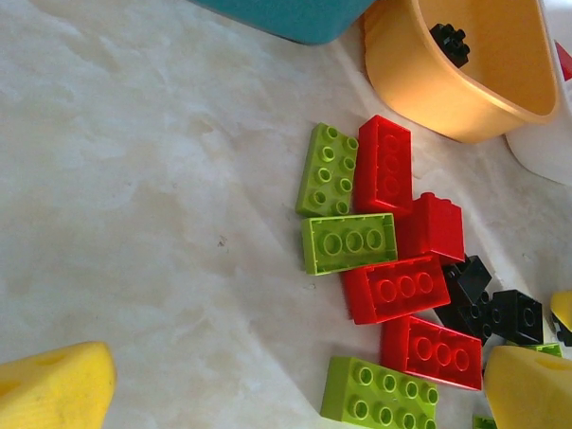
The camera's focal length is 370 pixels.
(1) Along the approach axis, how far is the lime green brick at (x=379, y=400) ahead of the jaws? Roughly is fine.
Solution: 7 centimetres
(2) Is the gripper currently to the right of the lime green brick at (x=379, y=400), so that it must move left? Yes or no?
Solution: No
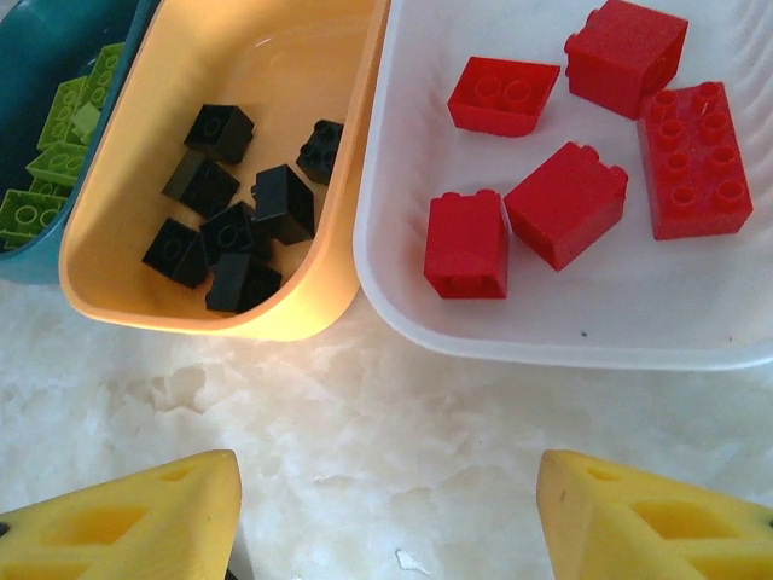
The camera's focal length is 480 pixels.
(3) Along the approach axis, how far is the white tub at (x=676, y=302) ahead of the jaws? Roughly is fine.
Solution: 11 centimetres
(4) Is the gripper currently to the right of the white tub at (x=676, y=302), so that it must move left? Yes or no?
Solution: No
